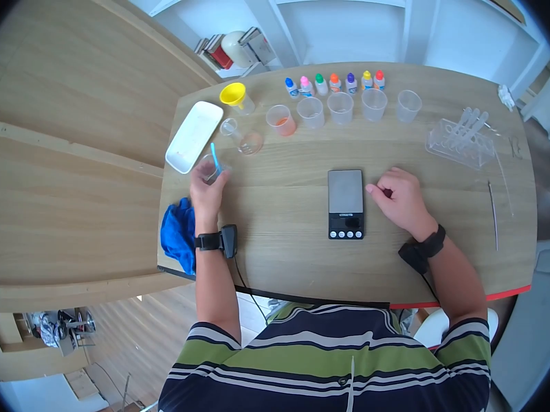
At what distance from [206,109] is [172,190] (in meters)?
0.261

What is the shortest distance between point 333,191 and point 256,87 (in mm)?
354

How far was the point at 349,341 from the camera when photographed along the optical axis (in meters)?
0.262

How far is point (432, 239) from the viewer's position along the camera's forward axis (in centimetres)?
29.5

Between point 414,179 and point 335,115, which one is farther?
point 335,115

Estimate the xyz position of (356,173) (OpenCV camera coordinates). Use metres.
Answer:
(0.161, -0.064, 0.394)

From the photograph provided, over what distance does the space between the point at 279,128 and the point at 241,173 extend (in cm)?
14.1

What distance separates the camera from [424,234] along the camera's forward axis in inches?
12.00

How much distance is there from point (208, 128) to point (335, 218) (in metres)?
0.405

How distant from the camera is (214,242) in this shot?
427 mm

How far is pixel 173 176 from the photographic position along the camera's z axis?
570 mm

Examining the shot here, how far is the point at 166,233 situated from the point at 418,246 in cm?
58.4

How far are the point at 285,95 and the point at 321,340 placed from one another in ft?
1.770

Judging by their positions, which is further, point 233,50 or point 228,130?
point 233,50

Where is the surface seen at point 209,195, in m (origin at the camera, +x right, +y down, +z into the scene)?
(-0.137, -0.022, 0.430)

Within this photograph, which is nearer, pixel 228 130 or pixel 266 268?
pixel 228 130

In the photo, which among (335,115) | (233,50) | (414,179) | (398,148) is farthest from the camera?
(233,50)

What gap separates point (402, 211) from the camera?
32.1cm

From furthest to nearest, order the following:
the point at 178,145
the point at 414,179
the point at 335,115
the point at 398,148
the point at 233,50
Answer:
the point at 233,50
the point at 178,145
the point at 335,115
the point at 398,148
the point at 414,179

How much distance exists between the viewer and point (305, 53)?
3.807 ft

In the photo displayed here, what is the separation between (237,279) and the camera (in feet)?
1.499

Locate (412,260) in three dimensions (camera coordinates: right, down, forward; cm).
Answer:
(26.3, 10.2, 33.1)

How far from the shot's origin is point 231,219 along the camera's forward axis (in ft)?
1.642
